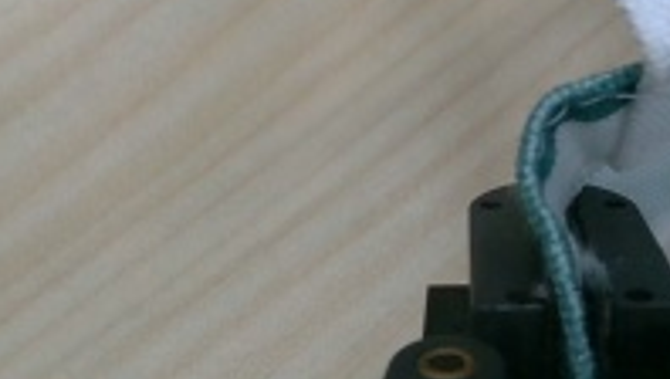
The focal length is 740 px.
lens-to-spot at column 76, row 99 distance:
0.152 meters
the spot at column 441, row 35 distance from viewpoint:
0.151 meters
Distance (the spot at column 69, row 248, the spot at column 255, row 289):
0.034 meters
